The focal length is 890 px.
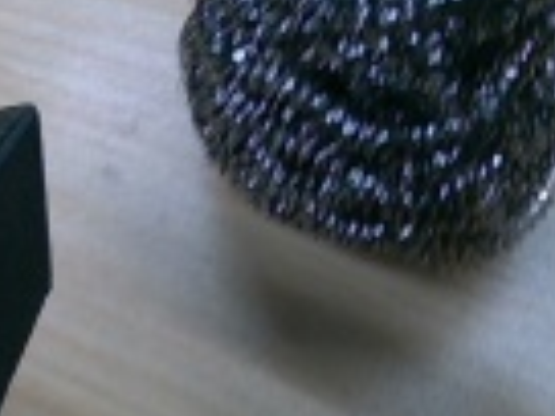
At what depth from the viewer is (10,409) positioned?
13.3 centimetres

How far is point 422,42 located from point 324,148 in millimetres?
17

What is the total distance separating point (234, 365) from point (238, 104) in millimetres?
44

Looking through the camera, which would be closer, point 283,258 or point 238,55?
point 238,55

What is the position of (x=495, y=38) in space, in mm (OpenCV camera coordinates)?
(25, -20, 102)

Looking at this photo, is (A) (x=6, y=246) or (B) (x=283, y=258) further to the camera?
(B) (x=283, y=258)

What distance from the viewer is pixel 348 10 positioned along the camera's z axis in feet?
0.328

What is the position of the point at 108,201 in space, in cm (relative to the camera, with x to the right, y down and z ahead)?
(-2.8, -0.1, 14.6)

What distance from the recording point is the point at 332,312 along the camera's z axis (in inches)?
5.42

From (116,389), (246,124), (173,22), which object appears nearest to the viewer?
(246,124)

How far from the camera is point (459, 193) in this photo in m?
0.108

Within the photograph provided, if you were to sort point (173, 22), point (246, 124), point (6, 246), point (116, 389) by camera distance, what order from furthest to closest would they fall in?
point (173, 22) → point (116, 389) → point (246, 124) → point (6, 246)

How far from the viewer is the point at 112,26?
15.9 cm

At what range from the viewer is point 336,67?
10.2cm

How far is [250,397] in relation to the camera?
0.437 ft

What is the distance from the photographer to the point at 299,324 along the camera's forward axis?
13.7cm

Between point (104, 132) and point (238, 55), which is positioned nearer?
point (238, 55)

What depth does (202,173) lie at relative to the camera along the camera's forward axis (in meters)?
0.147

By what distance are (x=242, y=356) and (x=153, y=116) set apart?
44 mm

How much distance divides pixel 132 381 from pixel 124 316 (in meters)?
0.010

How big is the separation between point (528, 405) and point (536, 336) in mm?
10

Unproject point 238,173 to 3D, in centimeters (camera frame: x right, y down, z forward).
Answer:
(-0.5, -0.5, 11.7)
